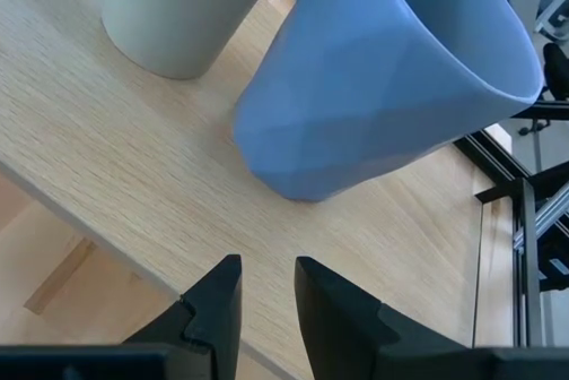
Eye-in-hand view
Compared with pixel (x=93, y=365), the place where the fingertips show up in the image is higher.
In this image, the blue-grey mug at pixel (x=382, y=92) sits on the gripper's right.
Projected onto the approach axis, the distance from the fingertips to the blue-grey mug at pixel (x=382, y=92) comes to 2.0 cm.
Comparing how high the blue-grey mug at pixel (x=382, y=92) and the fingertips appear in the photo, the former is higher.
